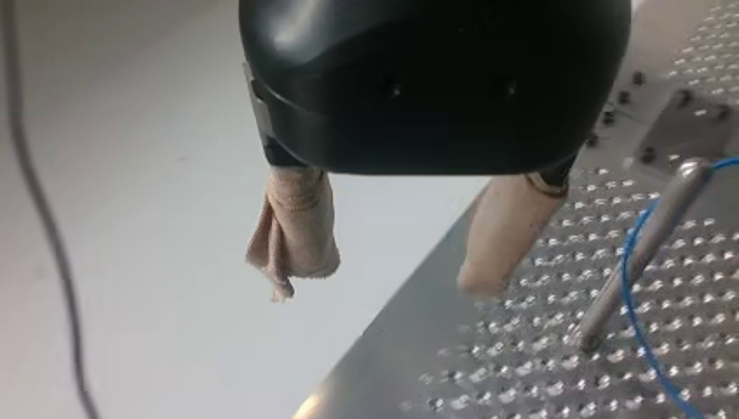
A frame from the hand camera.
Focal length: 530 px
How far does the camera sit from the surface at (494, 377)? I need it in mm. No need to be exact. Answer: 317 mm.
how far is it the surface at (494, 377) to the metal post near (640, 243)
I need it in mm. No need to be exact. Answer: 121 mm.
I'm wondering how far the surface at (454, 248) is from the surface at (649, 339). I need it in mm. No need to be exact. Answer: 133 mm.
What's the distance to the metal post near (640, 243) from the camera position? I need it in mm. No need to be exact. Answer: 246 mm.
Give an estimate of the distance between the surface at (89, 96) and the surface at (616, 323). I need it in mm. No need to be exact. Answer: 1584 mm.
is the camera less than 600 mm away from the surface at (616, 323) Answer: Yes.
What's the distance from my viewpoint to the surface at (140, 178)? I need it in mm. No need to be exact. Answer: 1320 mm.
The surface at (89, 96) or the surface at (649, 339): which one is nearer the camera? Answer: The surface at (649, 339).
